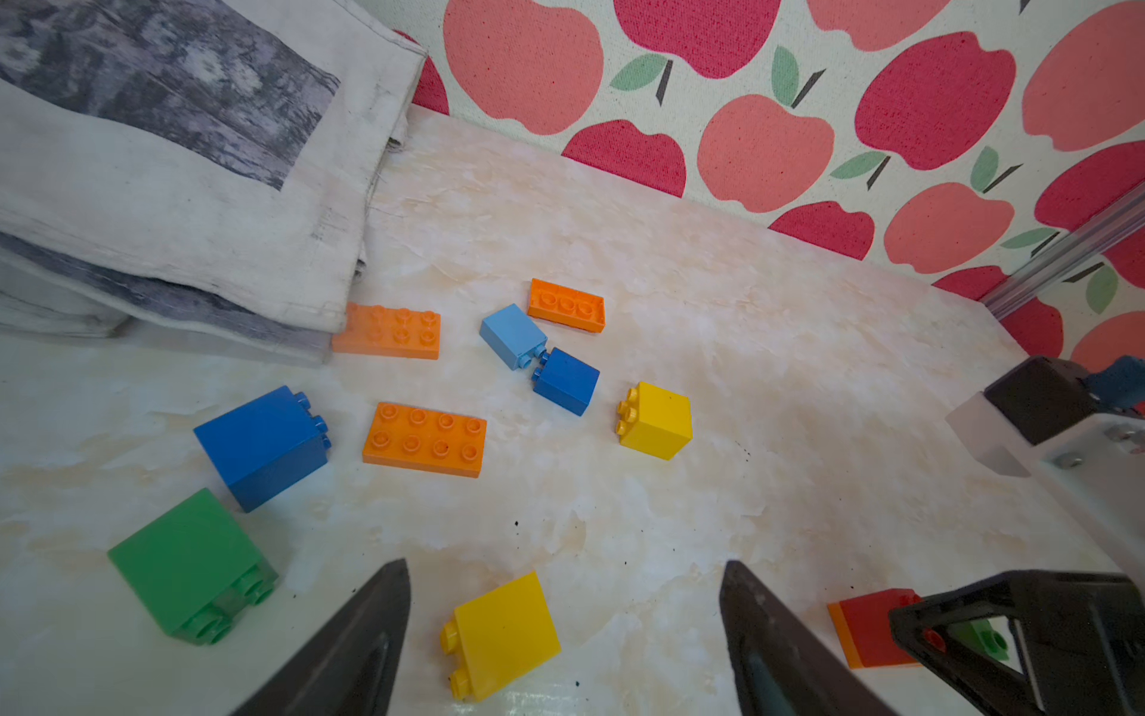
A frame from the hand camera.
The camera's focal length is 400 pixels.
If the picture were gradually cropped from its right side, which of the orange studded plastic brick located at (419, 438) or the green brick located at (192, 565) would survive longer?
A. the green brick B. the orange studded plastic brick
A
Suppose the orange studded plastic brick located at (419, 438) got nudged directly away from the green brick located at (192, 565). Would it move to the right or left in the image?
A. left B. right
B
